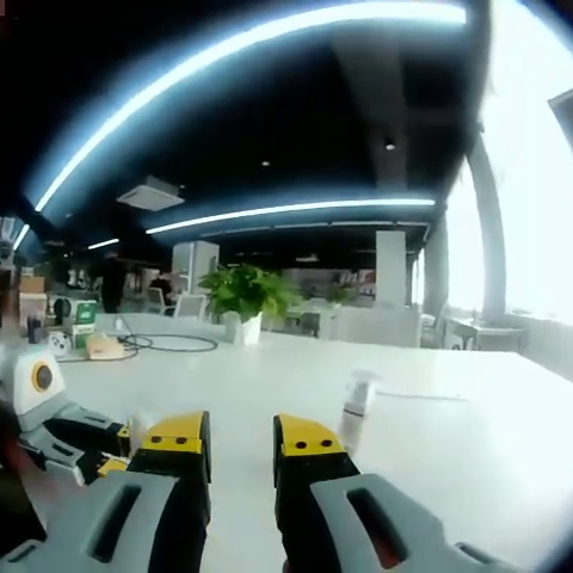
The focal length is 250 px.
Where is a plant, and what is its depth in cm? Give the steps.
Location: (241, 291)
Opposite edges: (248, 264), (254, 316)
Size in pixels = √((254 - 248)² + (316 - 264)²) = 52 px
Real size ≈ 19.5 cm
Depth = focal length × real size / size in pixels = 250 × 19.5 / 52 = 93.8 cm
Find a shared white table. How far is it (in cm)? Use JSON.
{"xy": [431, 418], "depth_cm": 32.3}
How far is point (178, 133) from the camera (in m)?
2.319
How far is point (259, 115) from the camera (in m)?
2.049
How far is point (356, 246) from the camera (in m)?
4.861
